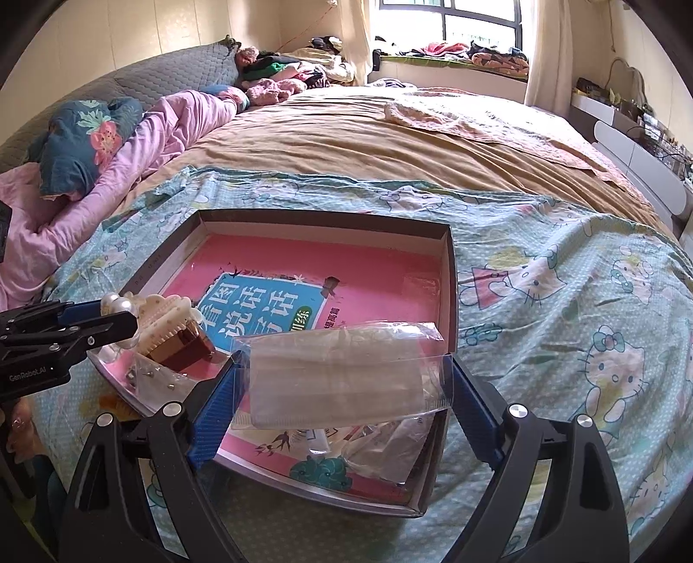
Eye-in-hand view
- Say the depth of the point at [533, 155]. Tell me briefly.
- 43.4 cm.
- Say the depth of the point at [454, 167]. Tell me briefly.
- 38.9 cm.
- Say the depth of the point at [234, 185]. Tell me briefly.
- 42.9 cm.
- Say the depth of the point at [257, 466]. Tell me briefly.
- 13.4 cm.
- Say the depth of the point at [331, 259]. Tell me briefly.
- 25.9 cm.
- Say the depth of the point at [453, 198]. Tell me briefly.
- 31.8 cm.
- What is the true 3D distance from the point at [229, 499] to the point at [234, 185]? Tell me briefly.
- Roughly 46.4 cm in a straight line.
